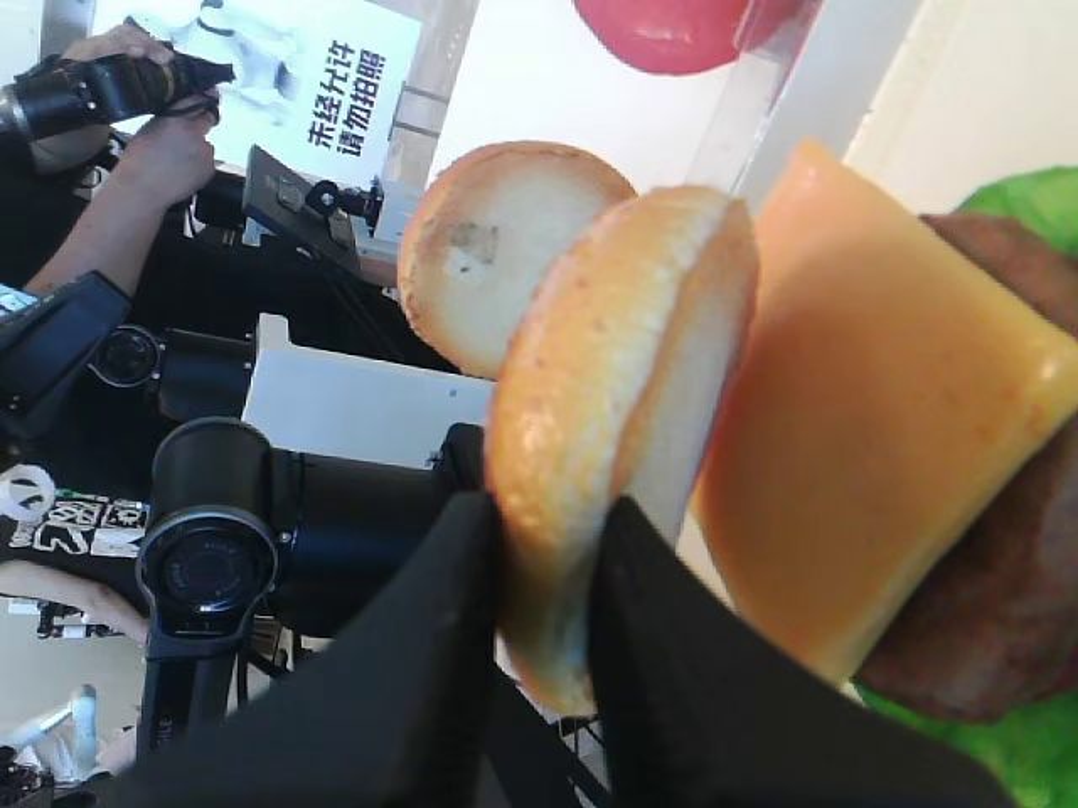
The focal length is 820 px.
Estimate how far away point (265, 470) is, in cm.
43.2
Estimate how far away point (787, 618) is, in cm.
15.7
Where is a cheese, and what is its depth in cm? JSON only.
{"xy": [900, 386], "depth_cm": 14.0}
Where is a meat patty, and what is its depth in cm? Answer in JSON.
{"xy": [982, 640], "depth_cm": 12.6}
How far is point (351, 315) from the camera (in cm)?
117.3
